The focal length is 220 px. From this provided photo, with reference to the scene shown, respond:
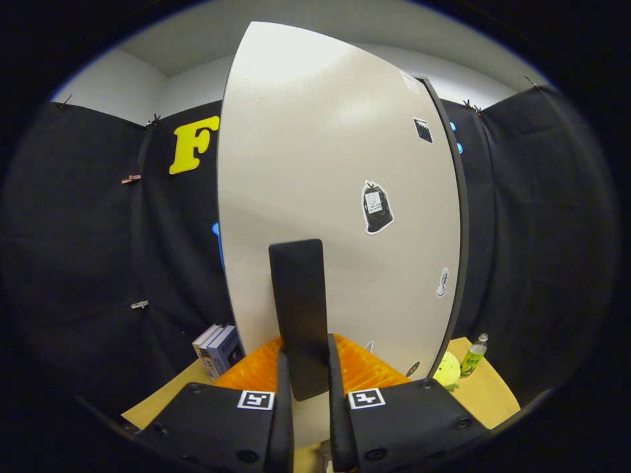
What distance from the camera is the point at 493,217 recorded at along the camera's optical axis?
82.1cm

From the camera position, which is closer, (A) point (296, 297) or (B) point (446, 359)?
(A) point (296, 297)

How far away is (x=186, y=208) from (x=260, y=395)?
87.1cm

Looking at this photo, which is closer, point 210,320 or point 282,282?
point 282,282

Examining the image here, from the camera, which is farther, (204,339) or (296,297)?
(204,339)

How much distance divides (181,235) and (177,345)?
633mm

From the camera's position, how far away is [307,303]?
11.5 centimetres

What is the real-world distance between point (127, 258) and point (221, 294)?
1.683ft

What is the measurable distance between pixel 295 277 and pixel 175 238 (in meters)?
0.853

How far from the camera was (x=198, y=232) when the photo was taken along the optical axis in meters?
0.750

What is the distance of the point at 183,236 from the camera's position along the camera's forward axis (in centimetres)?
75.3

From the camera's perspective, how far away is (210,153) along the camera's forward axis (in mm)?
731

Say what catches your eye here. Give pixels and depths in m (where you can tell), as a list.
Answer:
- green bottle (474, 356): 0.317 m
- white shoe cabinet door (339, 165)
- black upright handle (298, 295): 0.112 m
- yellow-green ball (446, 372): 0.329 m

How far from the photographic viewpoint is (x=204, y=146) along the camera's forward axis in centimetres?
73.0

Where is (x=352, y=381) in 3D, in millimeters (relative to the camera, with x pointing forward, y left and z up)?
(77, -18, -77)

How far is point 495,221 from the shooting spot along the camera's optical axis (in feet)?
2.641

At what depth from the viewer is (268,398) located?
59mm

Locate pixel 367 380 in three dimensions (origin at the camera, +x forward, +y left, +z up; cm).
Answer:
(7.6, -2.5, -7.6)
